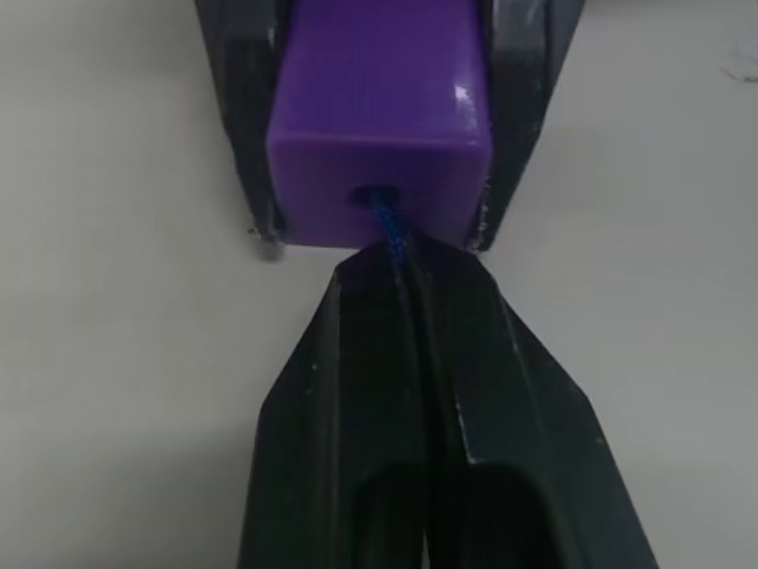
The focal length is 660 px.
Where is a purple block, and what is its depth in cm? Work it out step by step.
Pixel: (380, 96)
Edges: (271, 119), (487, 119)
Span in the image = 487 − 271 = 216 px
Physical span ≈ 2.8 cm
Distance = focal length × physical span ÷ span in the image = 660 × 2.8 ÷ 216 = 8.6 cm
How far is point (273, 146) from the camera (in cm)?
8.8
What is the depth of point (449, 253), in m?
0.09
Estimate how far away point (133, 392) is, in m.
0.10
